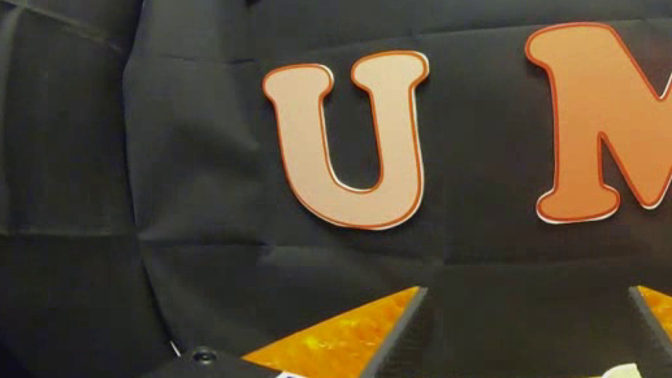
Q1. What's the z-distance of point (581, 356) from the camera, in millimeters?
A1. 577 mm

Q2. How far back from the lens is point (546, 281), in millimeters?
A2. 569 mm

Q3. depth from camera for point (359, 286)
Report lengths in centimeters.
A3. 71.1 cm

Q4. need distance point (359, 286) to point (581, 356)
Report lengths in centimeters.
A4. 39.8 cm

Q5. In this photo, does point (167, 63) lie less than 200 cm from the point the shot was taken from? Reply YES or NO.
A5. YES

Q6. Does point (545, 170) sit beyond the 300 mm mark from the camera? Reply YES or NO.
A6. YES

